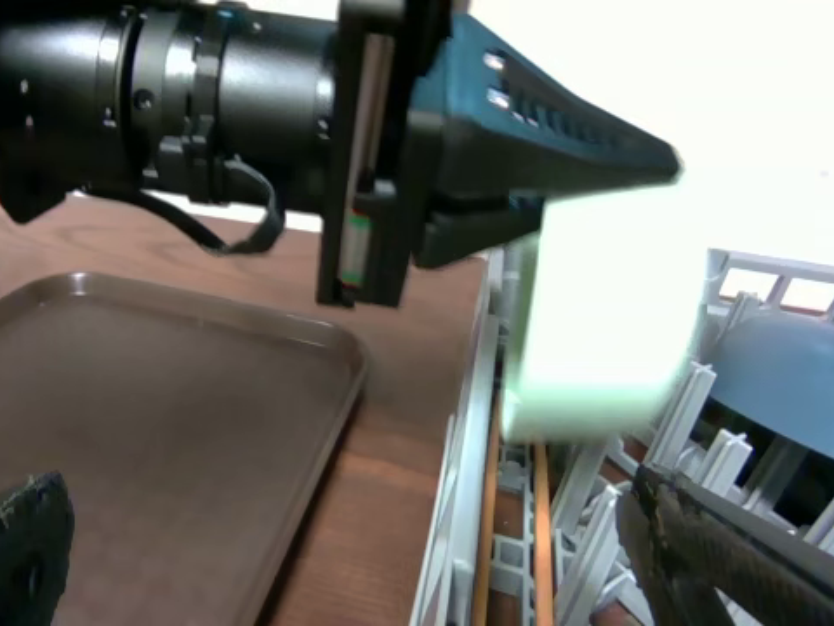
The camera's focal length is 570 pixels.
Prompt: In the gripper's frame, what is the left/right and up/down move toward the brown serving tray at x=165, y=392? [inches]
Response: left 4.6 in / down 5.4 in

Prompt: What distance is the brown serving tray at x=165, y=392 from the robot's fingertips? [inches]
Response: 12.1 in

